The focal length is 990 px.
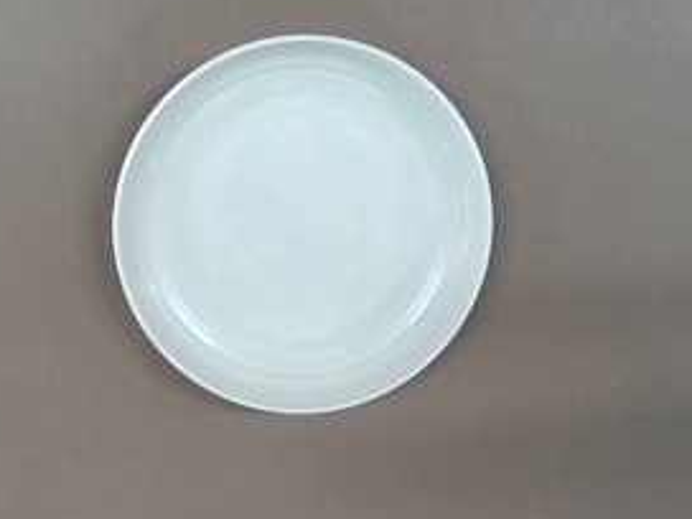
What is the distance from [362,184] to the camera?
0.537 metres

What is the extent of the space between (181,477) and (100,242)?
0.142m

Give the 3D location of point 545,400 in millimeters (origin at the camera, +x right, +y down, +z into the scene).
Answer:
(113, 81, 572)

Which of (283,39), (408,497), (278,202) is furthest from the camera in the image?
(408,497)

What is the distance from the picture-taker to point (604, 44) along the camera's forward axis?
1.790ft

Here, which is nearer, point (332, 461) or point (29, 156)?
point (29, 156)

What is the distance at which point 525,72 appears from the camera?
0.543 meters

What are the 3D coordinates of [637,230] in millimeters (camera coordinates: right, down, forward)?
(159, -15, 563)

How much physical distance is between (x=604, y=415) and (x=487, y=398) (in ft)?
0.228

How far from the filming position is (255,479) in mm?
559

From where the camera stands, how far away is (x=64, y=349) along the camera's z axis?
535 millimetres

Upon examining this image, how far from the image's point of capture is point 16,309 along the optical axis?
0.528 meters

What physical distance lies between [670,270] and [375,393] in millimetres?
180

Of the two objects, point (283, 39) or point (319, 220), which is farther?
point (319, 220)

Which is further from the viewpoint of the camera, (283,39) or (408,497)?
(408,497)

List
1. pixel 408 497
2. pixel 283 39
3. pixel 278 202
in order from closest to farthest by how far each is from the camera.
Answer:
pixel 283 39
pixel 278 202
pixel 408 497

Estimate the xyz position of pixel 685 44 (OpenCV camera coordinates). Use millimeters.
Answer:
(179, -113, 551)

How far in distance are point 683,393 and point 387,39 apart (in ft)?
0.860

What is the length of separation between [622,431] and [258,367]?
0.705 feet

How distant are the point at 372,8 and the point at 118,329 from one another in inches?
8.63

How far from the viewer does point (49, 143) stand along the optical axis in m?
0.517

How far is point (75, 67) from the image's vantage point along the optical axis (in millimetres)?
513

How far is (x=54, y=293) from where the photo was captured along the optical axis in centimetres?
52.9
